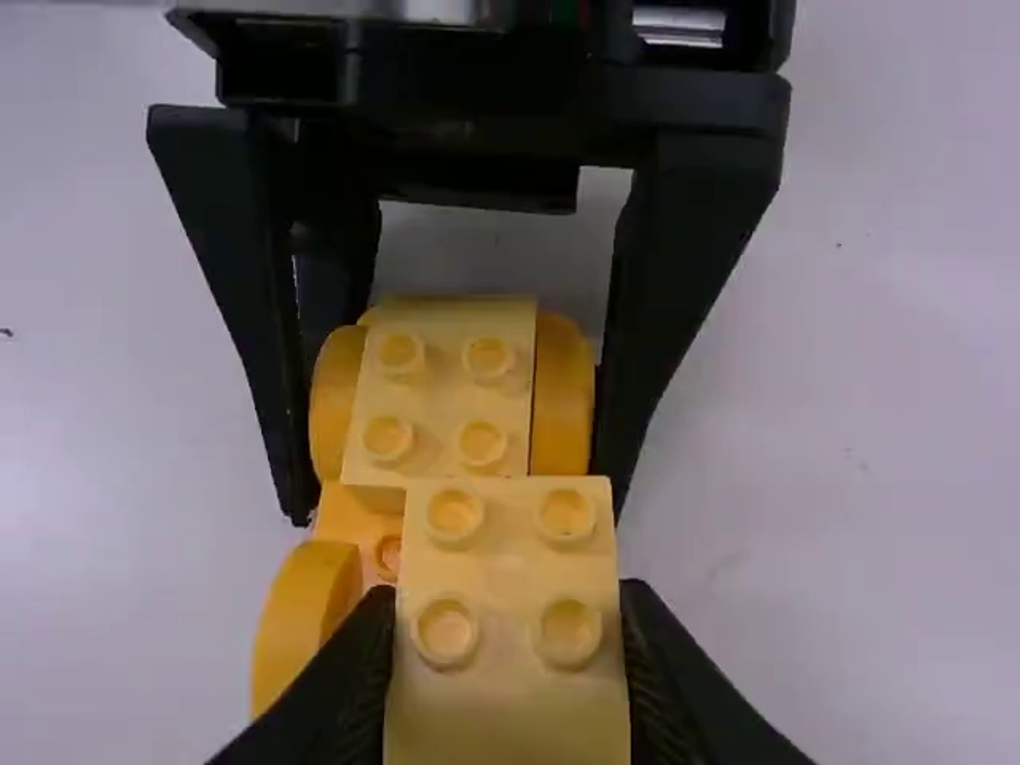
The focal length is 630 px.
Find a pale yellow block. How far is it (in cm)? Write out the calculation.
Position in the image: (448, 365)
Opposite edges: (355, 399), (530, 408)
Apparent span = sqrt((530 - 355)^2 + (408 - 399)^2) = 175 px
Actual span: about 3.1 cm
Distance = focal length * actual span / apparent span = 630 * 3.1 / 175 = 11.2 cm
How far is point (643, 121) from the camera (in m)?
0.092
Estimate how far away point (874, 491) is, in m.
0.142
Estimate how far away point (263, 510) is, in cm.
14.5
